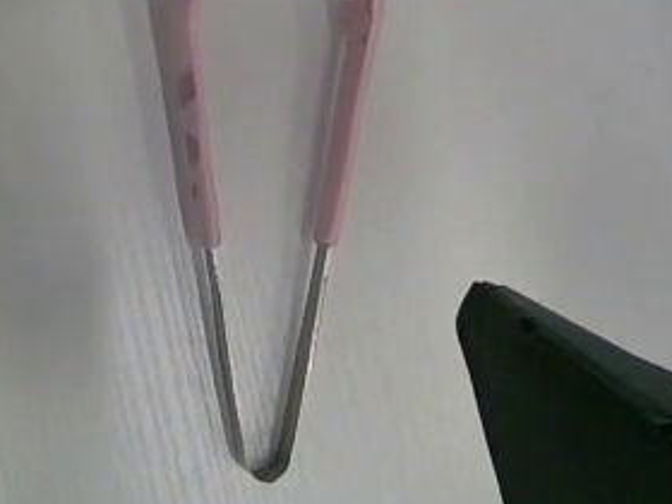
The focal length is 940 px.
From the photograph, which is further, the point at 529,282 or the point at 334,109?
the point at 529,282

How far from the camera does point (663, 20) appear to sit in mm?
400

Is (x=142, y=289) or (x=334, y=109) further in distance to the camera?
(x=334, y=109)

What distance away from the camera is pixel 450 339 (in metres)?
0.365

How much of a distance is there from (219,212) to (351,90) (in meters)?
0.067

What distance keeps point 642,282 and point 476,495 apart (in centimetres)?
10.9

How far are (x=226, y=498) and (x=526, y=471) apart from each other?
220 mm

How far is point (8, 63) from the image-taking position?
30.6cm

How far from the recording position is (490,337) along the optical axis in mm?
147

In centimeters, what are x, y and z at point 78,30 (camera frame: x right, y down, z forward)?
(-9.0, -7.7, 31.4)

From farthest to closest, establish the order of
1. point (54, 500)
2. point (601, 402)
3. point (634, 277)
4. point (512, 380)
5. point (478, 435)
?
point (634, 277) > point (478, 435) > point (54, 500) > point (512, 380) > point (601, 402)

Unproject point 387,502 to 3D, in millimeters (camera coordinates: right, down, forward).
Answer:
(18, 92, 356)

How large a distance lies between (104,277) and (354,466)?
115 mm

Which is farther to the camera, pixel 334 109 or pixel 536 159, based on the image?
pixel 536 159

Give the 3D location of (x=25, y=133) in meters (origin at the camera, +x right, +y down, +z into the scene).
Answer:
(-0.106, -0.040, 0.308)

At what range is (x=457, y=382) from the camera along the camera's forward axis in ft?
1.201

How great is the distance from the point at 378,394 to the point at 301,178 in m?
0.085

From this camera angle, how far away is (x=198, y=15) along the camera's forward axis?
32.4 centimetres

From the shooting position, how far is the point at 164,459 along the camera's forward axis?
0.326m

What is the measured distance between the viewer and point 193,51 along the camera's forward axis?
1.060 feet

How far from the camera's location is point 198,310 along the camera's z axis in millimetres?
330

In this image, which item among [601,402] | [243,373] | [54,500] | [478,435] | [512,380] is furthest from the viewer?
[478,435]

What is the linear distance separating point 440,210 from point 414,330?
1.83 inches
